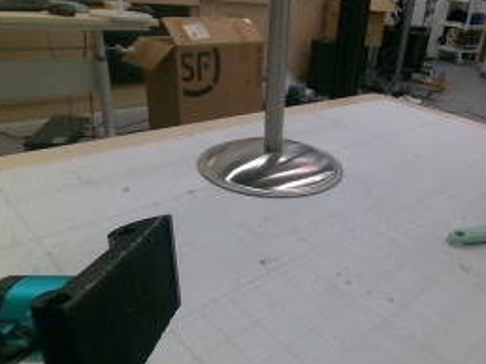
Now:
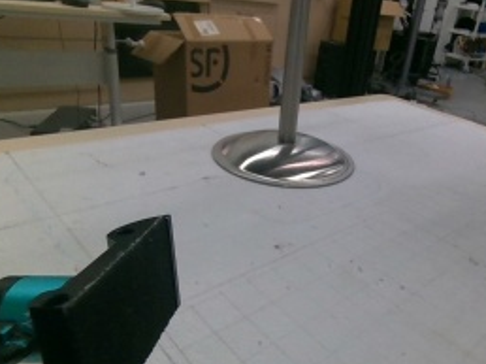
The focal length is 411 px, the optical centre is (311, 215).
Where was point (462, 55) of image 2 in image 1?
[455, 48]
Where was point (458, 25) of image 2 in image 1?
[450, 18]
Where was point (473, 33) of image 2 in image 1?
[465, 25]
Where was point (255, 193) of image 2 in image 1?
[241, 205]
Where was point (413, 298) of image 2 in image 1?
[402, 311]
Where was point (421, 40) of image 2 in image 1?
[413, 34]
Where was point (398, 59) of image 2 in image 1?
[391, 54]
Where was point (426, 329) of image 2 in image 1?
[415, 343]
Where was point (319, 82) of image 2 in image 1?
[312, 80]
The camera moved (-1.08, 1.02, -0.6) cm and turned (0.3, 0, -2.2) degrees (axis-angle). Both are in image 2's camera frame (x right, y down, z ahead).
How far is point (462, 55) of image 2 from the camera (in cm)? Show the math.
Match in image 1: (455, 48)
Lens distortion: small
With the camera's turn undone = (455, 48) rotated by (-0.3, 0, 2.2) degrees = (461, 56)
Parallax in x = 461 − 462 = -1 px, too small to triangulate
Estimated depth ≈ 420.7 cm
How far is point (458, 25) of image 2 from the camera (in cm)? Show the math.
Match in image 1: (450, 18)
Lens distortion: small
With the camera's turn undone = (450, 18) rotated by (-0.3, 0, 2.2) degrees = (457, 26)
Parallax in x = 457 − 458 = -1 px, too small to triangulate
Estimated depth ≈ 416.4 cm
